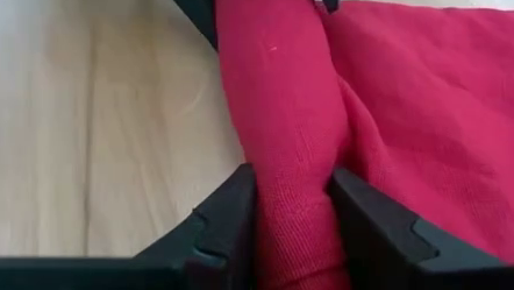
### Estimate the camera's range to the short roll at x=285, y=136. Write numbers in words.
Ten centimetres.

